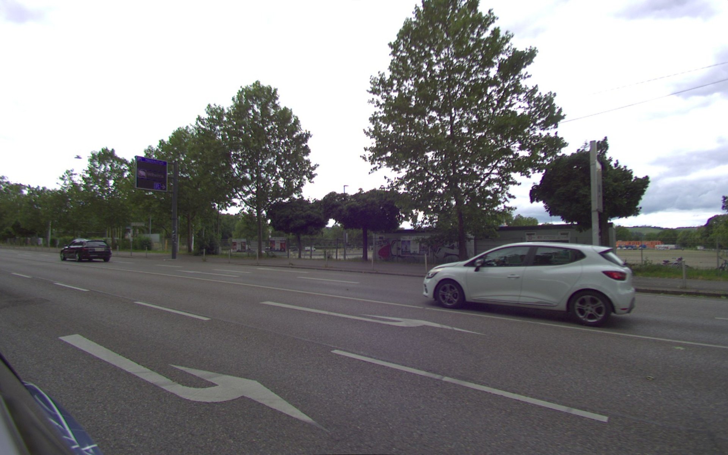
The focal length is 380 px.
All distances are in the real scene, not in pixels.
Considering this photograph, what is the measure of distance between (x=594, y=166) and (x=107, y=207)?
50.4 meters

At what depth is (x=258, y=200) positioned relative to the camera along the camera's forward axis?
2852 centimetres

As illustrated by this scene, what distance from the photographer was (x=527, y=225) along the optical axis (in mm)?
21837

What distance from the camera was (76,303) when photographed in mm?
8127

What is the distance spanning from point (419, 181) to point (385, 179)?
175 centimetres

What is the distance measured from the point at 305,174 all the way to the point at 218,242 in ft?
35.4

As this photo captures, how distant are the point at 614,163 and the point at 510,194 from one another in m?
4.79

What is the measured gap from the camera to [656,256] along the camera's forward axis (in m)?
6.13

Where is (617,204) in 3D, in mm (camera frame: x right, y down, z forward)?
(11042, -880, 16089)

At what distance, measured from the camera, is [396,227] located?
24.4 meters

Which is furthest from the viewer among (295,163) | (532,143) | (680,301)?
(295,163)

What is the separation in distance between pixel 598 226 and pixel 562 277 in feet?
40.5

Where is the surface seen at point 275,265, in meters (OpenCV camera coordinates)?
(-4.99, 2.29, 22.86)

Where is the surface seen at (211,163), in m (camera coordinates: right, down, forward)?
(-11.69, -4.80, 30.02)

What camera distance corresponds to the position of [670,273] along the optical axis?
5880mm

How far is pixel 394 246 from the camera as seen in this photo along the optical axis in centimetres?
2719

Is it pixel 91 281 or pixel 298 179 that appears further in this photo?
pixel 298 179

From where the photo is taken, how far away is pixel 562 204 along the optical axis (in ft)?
55.6

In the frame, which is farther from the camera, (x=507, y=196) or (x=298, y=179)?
(x=298, y=179)

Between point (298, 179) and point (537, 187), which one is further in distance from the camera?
point (298, 179)

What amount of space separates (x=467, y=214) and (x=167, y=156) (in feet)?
78.3

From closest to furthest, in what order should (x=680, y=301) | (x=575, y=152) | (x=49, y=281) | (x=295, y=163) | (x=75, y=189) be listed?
1. (x=680, y=301)
2. (x=49, y=281)
3. (x=575, y=152)
4. (x=295, y=163)
5. (x=75, y=189)

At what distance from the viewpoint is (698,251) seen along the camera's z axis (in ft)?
50.9
